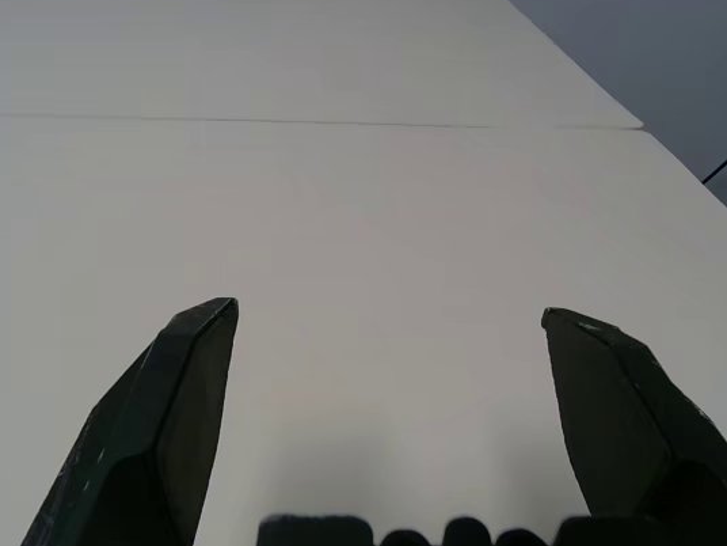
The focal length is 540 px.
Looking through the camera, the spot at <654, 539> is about 0.060 m away.
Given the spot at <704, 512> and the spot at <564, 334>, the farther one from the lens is the spot at <564, 334>.
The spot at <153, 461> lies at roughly 0.072 m from the camera.
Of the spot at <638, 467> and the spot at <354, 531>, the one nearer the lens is the spot at <354, 531>.
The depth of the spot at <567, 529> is 0.062 m.
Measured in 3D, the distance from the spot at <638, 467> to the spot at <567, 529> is 0.028 m.
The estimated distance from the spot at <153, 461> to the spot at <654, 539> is 0.063 m.
